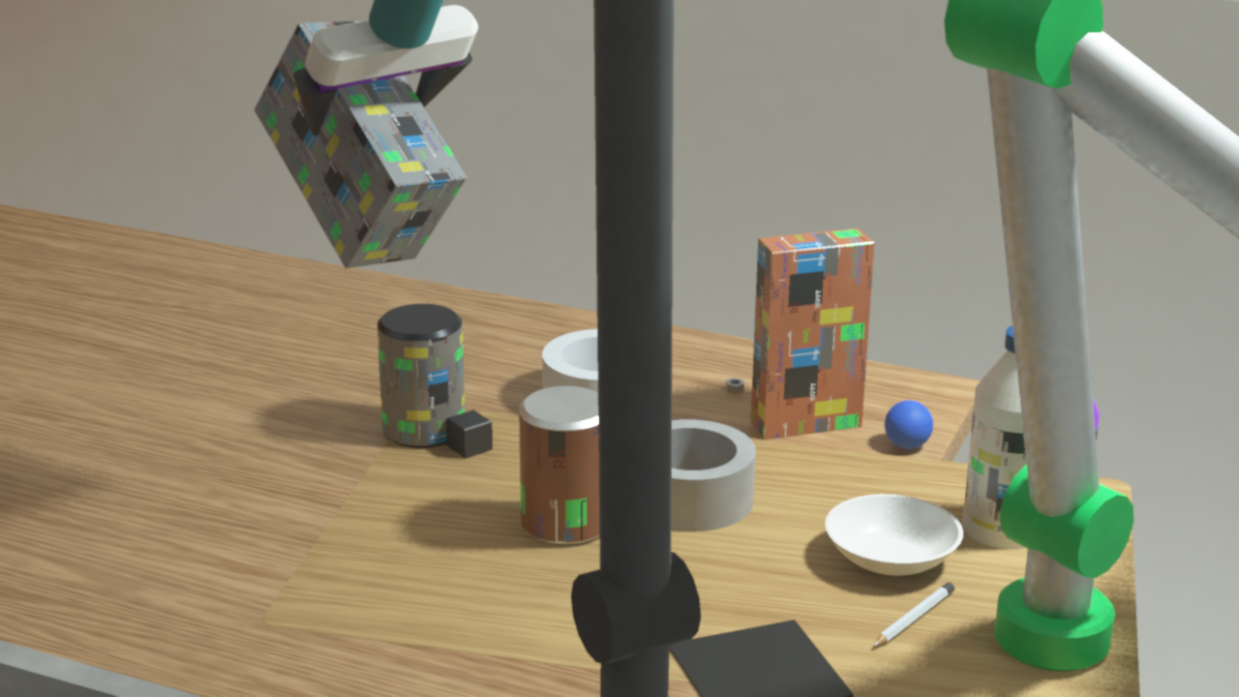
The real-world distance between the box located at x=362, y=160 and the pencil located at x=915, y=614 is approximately 0.5 metres.
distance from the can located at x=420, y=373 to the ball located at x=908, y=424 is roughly 0.4 metres
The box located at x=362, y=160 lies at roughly 1.5 metres from the camera.
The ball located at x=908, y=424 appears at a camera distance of 1.7 metres.
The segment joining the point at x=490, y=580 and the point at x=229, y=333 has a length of 0.5 metres.
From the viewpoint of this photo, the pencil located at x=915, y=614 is 1.4 metres away.
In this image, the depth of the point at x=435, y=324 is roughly 1.7 metres.
